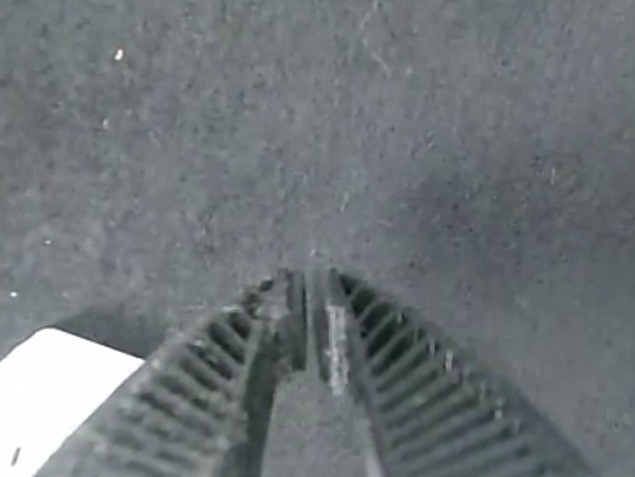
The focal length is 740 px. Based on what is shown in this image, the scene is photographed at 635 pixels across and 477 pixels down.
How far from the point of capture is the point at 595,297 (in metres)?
0.156

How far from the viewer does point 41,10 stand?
147mm

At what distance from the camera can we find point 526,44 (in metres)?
0.145

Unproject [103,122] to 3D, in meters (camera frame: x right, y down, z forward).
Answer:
(-0.043, -0.023, 0.151)

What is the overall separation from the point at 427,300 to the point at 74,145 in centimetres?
7.9

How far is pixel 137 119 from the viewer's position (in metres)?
0.151

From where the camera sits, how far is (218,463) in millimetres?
89

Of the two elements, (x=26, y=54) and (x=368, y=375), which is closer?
(x=368, y=375)

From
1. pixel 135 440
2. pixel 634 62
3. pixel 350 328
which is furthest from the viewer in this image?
pixel 634 62

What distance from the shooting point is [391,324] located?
0.372ft

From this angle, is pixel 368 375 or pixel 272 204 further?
pixel 272 204

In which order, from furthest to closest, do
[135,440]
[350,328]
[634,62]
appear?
1. [634,62]
2. [350,328]
3. [135,440]

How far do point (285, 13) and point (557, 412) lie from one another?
10.3 centimetres

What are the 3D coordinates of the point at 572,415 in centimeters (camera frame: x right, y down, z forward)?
(5.6, 3.9, 16.2)

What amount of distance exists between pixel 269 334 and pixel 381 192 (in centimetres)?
5.0

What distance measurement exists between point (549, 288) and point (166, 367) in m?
0.088

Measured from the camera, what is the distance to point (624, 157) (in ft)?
0.489

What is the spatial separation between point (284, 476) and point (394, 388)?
76 mm

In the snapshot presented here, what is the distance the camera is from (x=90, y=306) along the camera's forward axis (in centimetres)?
16.1

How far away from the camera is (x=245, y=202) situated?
15.4cm

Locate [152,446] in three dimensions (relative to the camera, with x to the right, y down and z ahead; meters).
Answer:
(-0.019, 0.024, 0.091)

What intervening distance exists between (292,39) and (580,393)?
0.097m

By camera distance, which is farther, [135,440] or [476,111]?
[476,111]
